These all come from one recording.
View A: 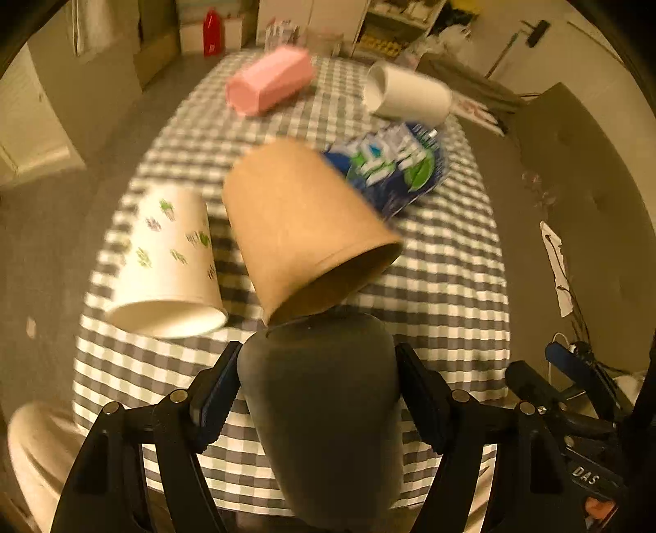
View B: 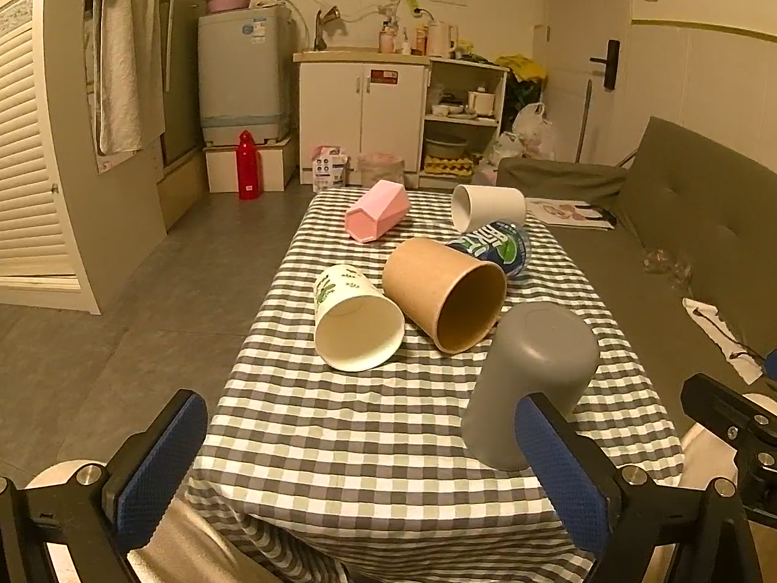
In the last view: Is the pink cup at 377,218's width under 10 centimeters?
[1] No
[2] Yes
2
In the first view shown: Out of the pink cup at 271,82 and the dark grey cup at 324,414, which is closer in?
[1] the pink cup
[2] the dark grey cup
2
